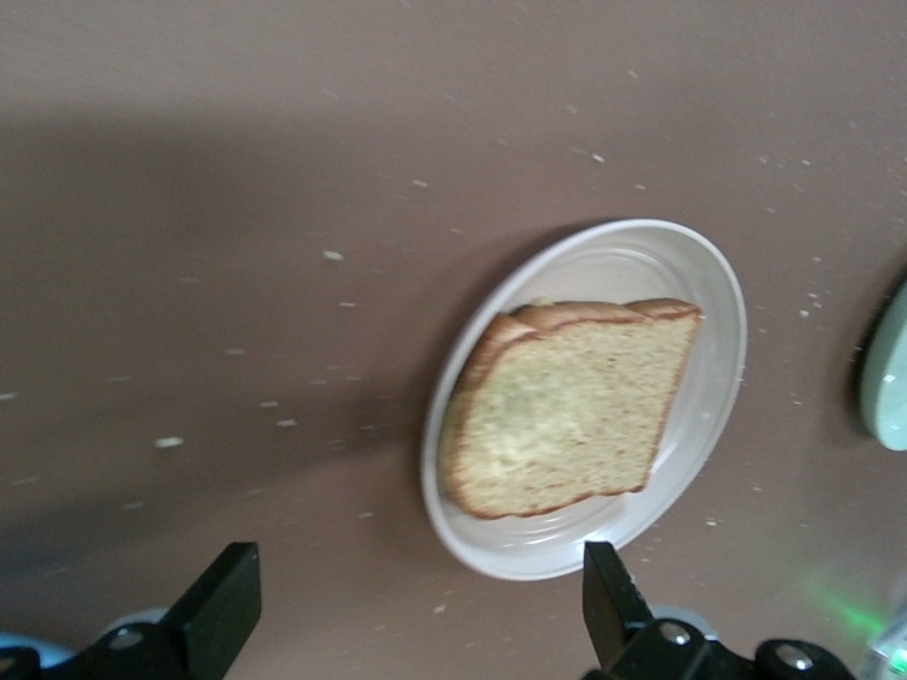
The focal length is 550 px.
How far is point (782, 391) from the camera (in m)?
0.399
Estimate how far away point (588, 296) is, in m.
0.268
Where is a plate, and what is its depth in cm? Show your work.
Position in the image: (625, 261)
Endpoints: (467, 564), (697, 232)
Span in the image = √((697 - 467)² + (564 - 232)²) = 404 px
Actual span ≈ 19.9 cm
Distance from the camera = focal length · actual span / span in the image = 550 · 19.9 / 404 = 27.1 cm
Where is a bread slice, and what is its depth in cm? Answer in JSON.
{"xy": [556, 417], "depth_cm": 26.4}
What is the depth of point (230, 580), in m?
0.131
